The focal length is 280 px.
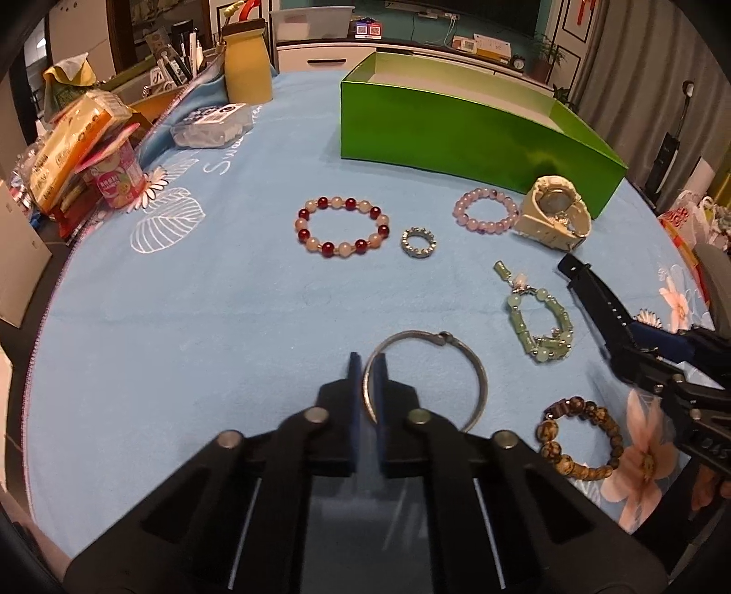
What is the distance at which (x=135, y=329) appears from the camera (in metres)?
0.127

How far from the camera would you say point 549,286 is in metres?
0.164

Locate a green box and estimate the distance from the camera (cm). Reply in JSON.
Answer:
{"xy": [475, 124], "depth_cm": 17.8}

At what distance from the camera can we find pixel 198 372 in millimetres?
119

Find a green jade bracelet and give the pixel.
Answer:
(539,329)

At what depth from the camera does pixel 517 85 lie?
27.1 centimetres

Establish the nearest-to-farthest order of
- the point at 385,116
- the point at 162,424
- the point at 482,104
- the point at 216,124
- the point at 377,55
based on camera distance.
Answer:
the point at 162,424 < the point at 482,104 < the point at 385,116 < the point at 216,124 < the point at 377,55

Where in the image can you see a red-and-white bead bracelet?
(343,226)

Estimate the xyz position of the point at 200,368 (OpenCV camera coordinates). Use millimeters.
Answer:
(-83, 40, 120)

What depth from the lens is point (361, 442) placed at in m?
0.109

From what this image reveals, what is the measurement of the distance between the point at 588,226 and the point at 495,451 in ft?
0.687

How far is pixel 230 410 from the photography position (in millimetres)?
111

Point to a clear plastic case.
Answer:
(210,126)

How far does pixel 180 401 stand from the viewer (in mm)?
109

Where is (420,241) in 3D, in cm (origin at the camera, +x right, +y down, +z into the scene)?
(3.5, -3.1, 17.6)

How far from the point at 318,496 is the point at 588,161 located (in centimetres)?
30.6

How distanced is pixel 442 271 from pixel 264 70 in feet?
1.221

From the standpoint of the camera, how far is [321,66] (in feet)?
4.276

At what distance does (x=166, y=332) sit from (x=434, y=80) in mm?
412

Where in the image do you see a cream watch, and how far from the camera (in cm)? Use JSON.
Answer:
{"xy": [553, 213], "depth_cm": 19.7}

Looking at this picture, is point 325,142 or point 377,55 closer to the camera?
point 325,142

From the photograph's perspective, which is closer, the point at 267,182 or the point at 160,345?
the point at 160,345

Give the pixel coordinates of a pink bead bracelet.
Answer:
(484, 211)
